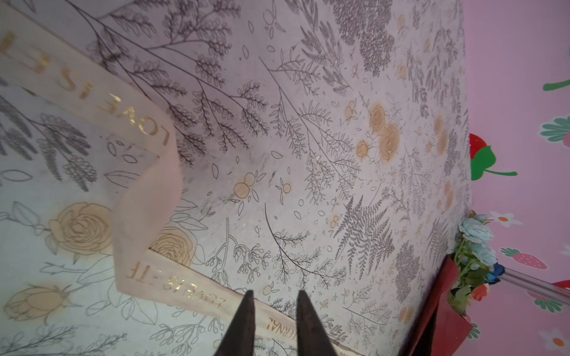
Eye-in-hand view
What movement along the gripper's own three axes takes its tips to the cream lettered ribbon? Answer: left 101 mm; up 93 mm; forward 39 mm
